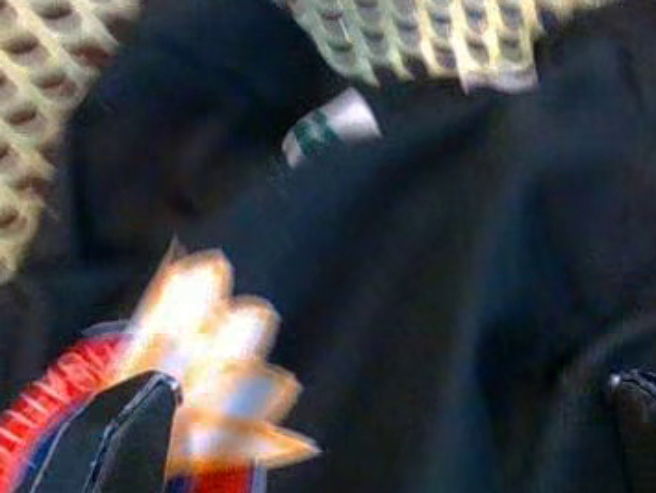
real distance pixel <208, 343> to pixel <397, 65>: 4.4 inches.
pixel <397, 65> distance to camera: 8.2 inches.
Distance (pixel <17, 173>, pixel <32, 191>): 0.2 inches.
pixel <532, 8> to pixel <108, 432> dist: 6.6 inches.
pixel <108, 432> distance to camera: 3.3 inches.
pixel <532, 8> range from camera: 8.0 inches.
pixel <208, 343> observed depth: 5.0 inches.
